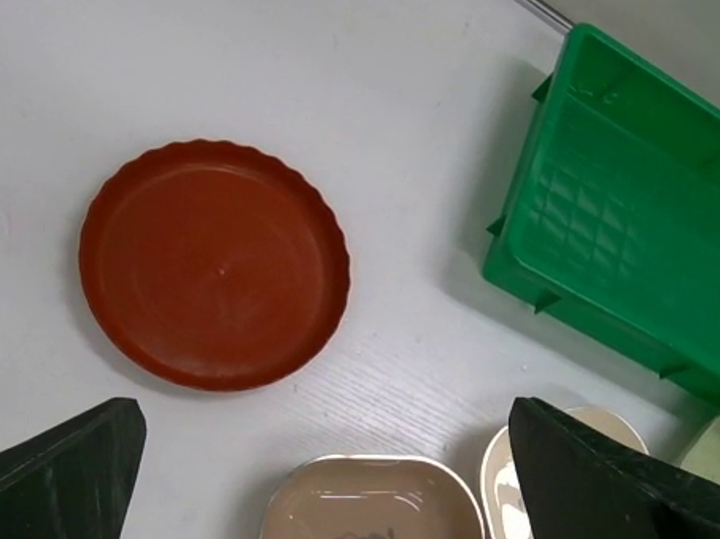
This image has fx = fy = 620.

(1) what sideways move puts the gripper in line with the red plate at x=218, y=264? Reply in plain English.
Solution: About 3.1 in to the left.
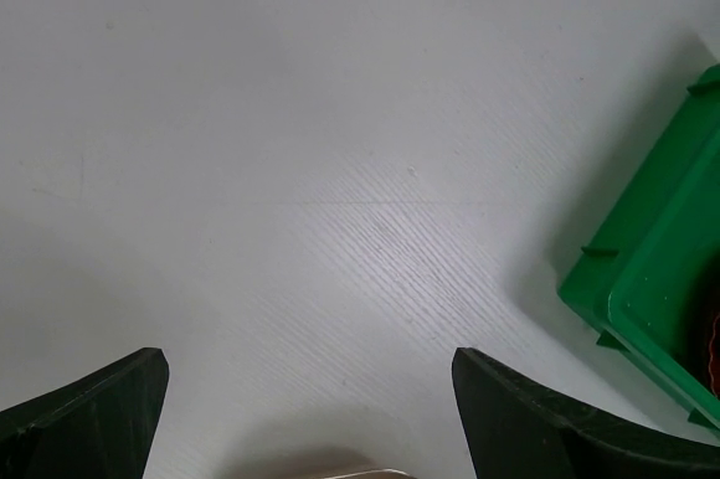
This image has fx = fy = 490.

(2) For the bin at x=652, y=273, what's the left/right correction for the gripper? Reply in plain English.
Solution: It's 10.4 in to the right.
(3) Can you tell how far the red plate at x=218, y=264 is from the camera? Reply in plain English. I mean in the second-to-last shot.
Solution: Looks like 16.2 in.
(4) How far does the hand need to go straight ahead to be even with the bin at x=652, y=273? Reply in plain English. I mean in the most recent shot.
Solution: About 7.0 in along the axis.
